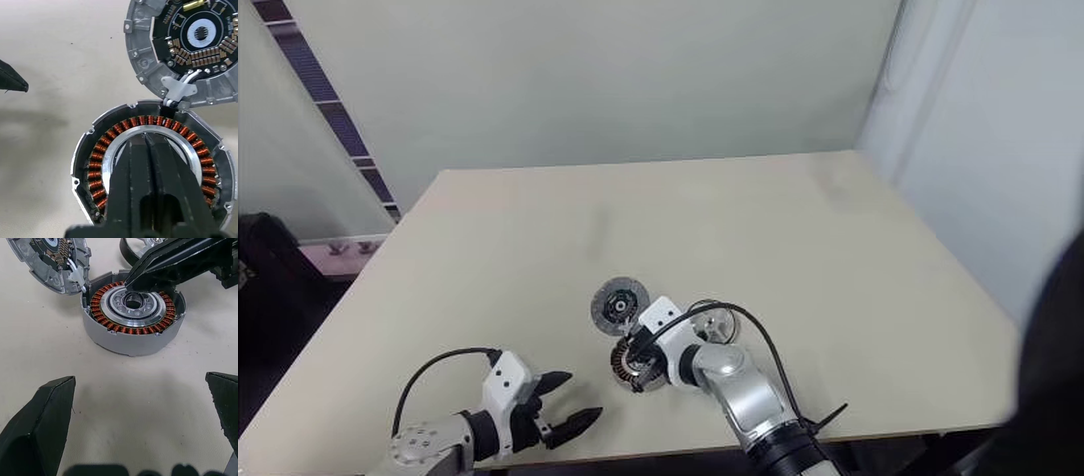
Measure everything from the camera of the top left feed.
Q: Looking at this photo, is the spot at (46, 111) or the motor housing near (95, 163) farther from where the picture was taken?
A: spot at (46, 111)
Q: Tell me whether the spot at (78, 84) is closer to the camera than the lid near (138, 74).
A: No.
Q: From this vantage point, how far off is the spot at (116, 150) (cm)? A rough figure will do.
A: 12
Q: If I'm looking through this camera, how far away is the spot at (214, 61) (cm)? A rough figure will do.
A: 12
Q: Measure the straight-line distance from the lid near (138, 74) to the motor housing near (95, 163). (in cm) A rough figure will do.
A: 7
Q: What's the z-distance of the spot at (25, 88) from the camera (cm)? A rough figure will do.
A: 14
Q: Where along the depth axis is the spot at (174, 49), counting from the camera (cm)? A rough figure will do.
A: 12
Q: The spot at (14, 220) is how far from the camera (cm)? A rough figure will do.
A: 13
